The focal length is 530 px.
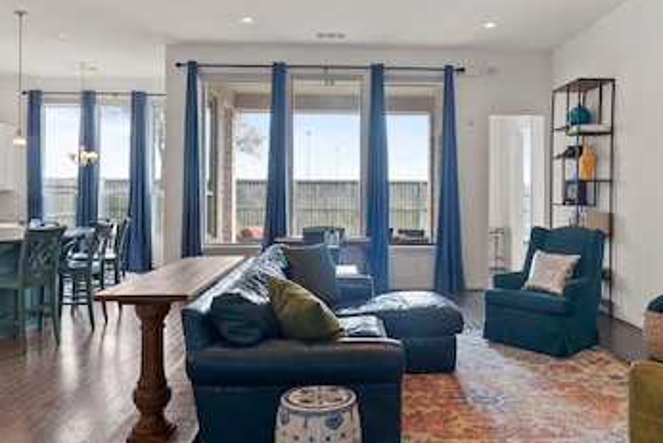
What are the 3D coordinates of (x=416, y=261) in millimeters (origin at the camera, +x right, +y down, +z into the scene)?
(1175, 535, 7119)

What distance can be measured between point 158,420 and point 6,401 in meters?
1.29

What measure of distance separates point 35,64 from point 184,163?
10.8 ft

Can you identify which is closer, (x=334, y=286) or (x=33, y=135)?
(x=334, y=286)

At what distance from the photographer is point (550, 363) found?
3958 mm

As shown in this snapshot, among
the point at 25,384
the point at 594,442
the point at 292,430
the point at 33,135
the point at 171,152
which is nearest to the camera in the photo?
the point at 292,430

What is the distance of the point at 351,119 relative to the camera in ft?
23.8

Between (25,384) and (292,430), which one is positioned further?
(25,384)

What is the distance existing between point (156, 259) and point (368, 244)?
380cm

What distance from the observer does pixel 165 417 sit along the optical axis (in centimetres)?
321

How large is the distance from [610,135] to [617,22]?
1.15m

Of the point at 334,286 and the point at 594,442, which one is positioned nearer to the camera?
the point at 594,442

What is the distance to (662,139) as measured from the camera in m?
4.46

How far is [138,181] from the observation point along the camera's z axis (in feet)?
28.1

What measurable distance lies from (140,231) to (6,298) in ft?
11.1

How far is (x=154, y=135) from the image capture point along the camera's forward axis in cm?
883

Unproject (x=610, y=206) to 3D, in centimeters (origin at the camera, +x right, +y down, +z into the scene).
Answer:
(297, -16, 540)

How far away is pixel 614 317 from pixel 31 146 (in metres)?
8.75

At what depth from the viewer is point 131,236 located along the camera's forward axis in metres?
8.53

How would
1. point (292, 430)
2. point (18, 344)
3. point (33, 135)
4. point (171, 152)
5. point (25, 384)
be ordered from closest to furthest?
1. point (292, 430)
2. point (25, 384)
3. point (18, 344)
4. point (171, 152)
5. point (33, 135)

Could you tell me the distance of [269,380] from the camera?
2479mm

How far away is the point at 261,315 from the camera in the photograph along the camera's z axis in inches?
101

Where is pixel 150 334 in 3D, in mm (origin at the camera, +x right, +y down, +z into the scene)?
(-919, 581, 2885)
